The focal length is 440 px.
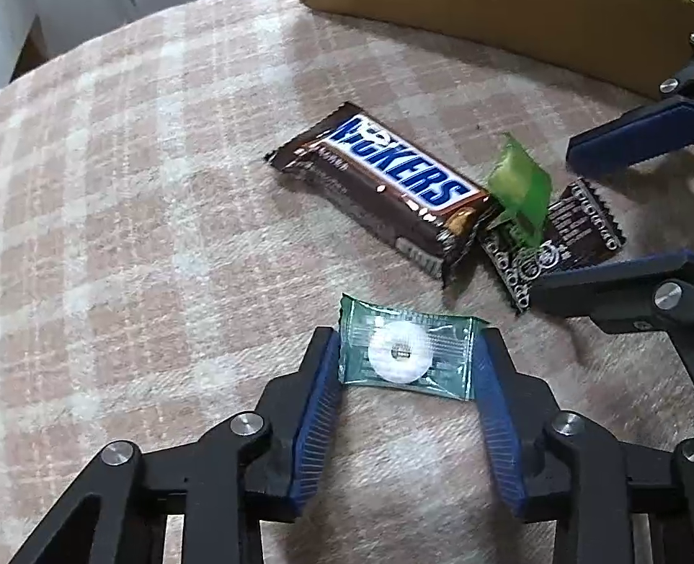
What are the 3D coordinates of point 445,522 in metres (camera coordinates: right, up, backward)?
(0.025, -0.068, -0.109)

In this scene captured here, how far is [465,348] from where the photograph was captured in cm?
12.3

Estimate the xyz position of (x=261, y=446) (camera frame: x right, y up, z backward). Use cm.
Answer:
(-1.7, -3.2, -8.0)

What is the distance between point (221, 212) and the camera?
150 millimetres

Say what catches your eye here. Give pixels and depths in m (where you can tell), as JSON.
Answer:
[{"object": "white ring mint", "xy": [404, 351]}, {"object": "cloth", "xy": [92, 216], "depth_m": 0.152}, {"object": "green candy packet", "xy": [517, 187], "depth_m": 0.124}, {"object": "dark brown wrapper", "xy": [568, 238], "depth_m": 0.130}]

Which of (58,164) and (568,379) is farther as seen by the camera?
(58,164)

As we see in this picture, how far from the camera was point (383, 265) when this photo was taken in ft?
0.46

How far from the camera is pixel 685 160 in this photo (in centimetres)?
14.8

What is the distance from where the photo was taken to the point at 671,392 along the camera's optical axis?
114 mm

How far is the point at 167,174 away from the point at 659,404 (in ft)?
0.63

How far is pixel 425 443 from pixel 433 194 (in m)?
0.07

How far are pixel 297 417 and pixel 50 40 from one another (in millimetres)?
726

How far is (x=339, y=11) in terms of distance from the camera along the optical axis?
0.18 m

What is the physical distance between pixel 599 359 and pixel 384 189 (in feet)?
0.28

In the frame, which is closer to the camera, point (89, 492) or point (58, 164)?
point (89, 492)

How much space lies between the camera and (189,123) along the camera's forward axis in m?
0.17

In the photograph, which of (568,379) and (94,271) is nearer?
(568,379)

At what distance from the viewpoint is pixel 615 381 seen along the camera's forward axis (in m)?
0.12
